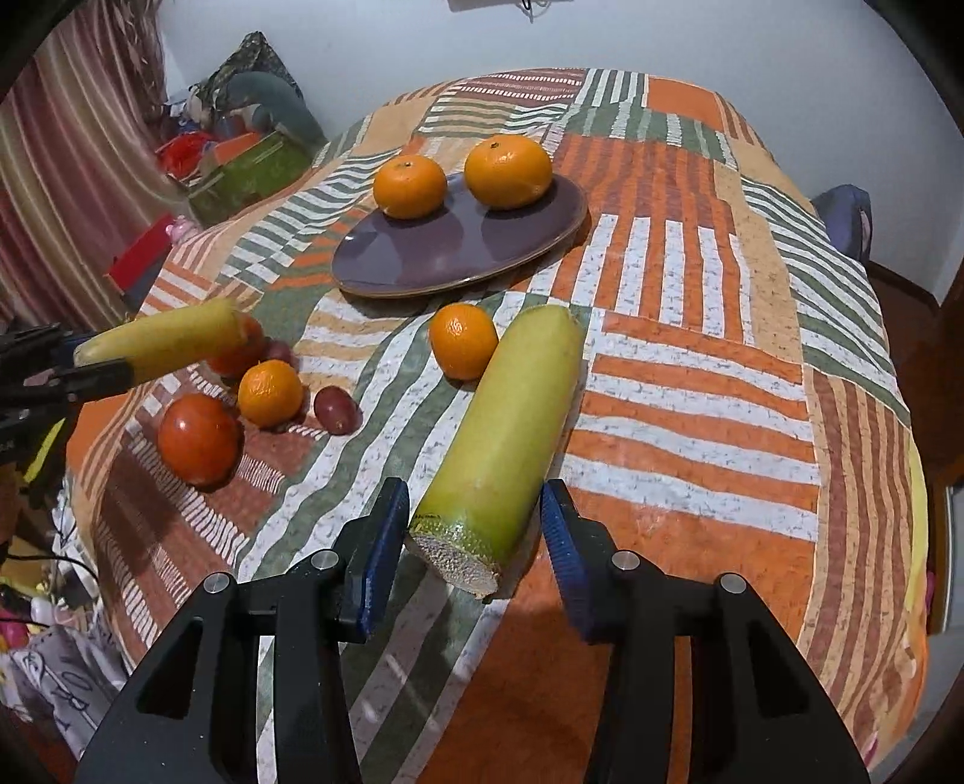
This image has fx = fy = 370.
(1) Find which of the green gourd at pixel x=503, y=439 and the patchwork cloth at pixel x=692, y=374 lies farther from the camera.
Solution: My answer is the patchwork cloth.
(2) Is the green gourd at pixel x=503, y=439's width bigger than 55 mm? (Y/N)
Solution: N
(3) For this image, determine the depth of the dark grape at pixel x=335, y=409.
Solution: Roughly 16.1 cm.
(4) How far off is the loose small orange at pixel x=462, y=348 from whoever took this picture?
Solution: Roughly 15.1 cm from the viewpoint.
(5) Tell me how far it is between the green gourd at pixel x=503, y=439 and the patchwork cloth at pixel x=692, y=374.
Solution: 10.2 cm
